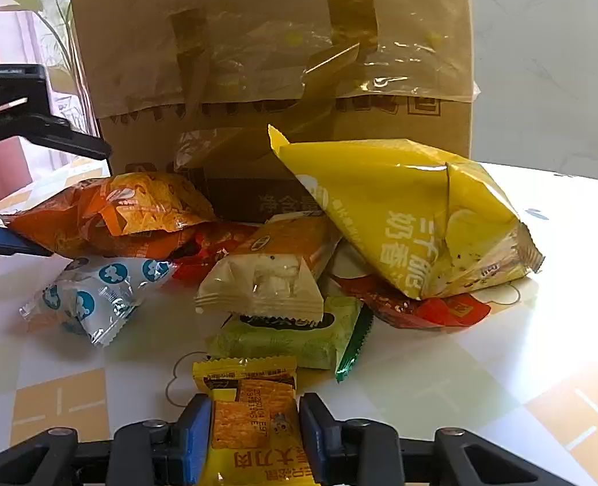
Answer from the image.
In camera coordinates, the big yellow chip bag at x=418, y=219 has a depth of 7.1 in.
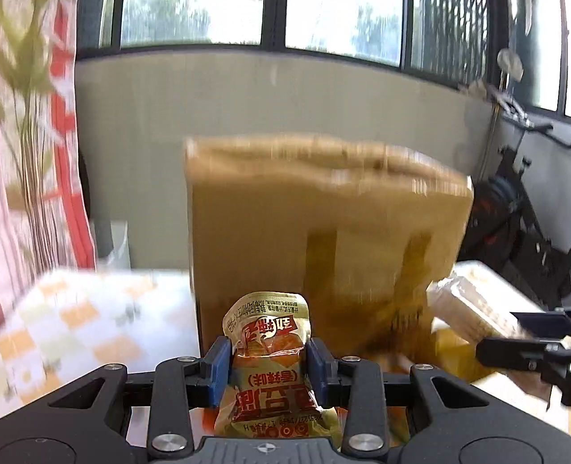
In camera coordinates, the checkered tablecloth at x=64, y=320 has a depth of 15.0 in.
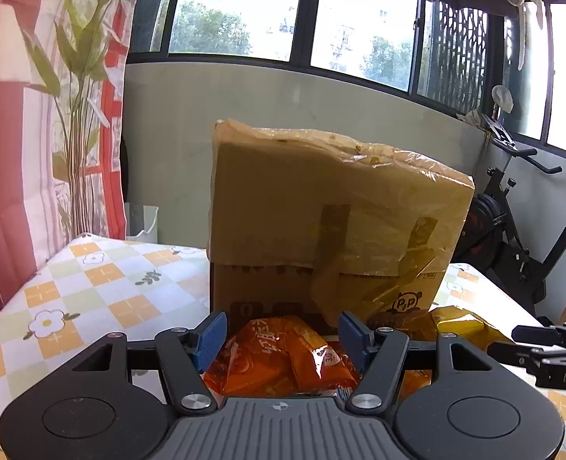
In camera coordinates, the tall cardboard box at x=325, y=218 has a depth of 10.7 in.
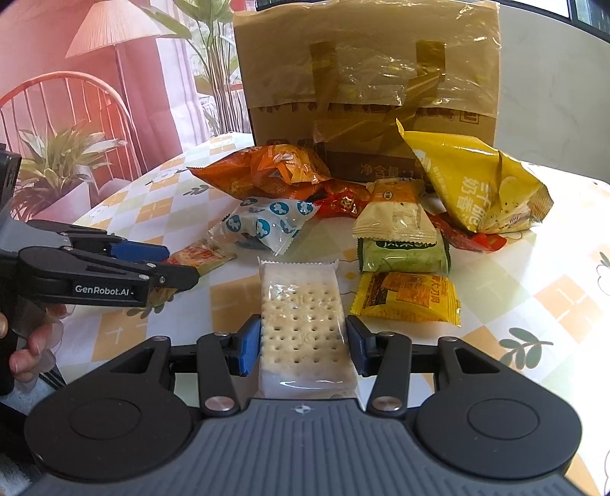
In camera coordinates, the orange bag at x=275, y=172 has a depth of 9.2 in.
